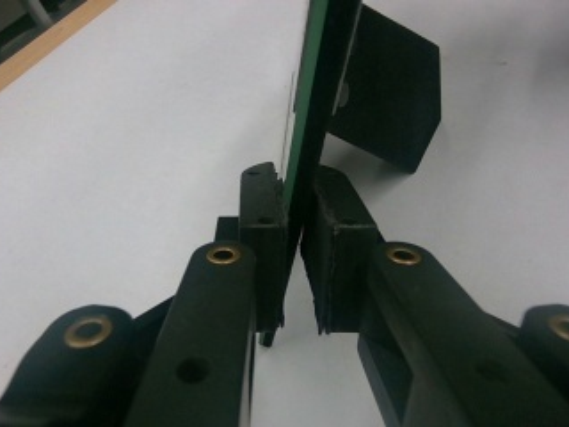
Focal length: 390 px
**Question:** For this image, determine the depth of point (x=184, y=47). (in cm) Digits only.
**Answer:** 33.1

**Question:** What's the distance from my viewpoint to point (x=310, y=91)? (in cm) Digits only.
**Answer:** 7.8

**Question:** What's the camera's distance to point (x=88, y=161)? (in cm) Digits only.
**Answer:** 26.0

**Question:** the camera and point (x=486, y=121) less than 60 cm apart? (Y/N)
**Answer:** Y

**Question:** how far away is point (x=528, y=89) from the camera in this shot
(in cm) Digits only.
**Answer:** 23.9

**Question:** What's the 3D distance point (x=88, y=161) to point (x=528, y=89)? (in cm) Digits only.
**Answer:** 28.7

